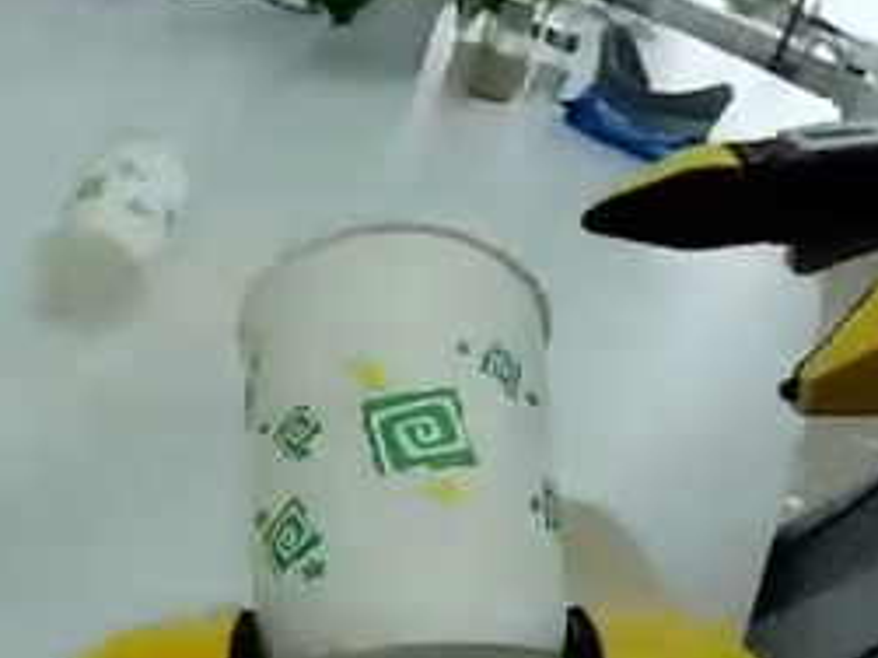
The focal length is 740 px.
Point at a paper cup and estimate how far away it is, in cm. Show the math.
Pixel: (397, 337)
Opposite edges: (250, 485), (551, 469)
Size in pixels = √((551 - 250)² + (485 - 469)²) = 301 px
Actual size ≈ 5.2 cm
Depth = focal length · actual size / size in pixels = 740 · 5.2 / 301 = 12.8 cm
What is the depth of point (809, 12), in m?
2.659
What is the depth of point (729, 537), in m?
0.329
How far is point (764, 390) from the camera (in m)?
0.450
